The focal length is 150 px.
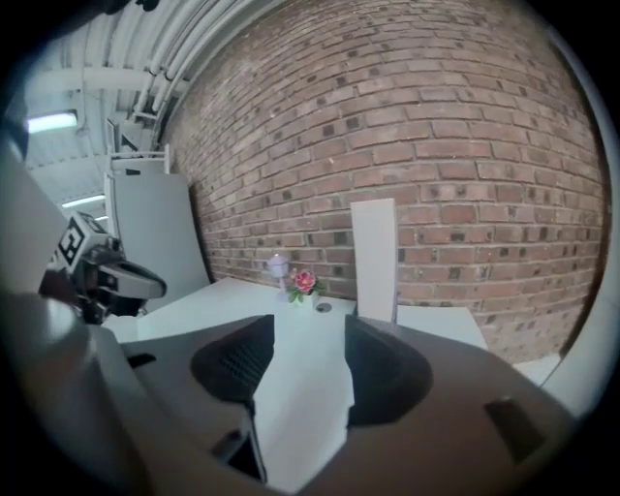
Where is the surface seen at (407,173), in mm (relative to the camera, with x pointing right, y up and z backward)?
(265, 196, -327)

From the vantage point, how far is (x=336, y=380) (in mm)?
233

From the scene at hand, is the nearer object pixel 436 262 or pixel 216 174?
pixel 436 262

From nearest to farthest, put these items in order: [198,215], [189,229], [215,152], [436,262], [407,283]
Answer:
1. [436,262]
2. [407,283]
3. [215,152]
4. [189,229]
5. [198,215]

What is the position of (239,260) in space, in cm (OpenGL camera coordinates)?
(-39.6, -7.8, -78.5)

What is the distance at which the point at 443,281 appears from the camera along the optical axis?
0.34 m

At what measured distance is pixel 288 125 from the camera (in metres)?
0.44

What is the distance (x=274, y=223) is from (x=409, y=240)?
48.8cm

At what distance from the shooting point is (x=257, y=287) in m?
0.71

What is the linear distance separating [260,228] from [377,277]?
21.96 inches

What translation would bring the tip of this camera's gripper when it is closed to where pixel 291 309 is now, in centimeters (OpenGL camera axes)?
(-5.9, -17.7, -39.7)

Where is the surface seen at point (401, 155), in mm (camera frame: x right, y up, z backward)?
(250, 247, -320)

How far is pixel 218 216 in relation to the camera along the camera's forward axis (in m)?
0.79

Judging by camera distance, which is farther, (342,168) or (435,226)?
(342,168)

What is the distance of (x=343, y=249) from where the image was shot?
477mm

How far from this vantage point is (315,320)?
43.3cm

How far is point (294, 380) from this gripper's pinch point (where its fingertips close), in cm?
27.2

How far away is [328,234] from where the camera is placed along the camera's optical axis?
48.9cm

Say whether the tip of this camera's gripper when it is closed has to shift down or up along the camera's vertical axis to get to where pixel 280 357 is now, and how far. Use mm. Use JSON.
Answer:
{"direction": "down", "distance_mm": 225}

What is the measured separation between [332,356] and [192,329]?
0.49m

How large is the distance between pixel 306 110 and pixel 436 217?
0.53 metres

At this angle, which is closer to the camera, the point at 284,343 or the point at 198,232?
the point at 284,343

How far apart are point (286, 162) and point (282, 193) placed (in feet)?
0.38

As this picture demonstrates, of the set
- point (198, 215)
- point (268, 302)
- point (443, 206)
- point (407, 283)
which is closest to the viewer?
point (443, 206)

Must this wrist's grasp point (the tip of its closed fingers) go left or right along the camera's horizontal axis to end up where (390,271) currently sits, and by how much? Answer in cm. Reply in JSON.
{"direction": "right", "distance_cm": 12.3}

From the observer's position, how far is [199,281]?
0.89 m

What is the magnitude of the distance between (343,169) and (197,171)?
103.5cm
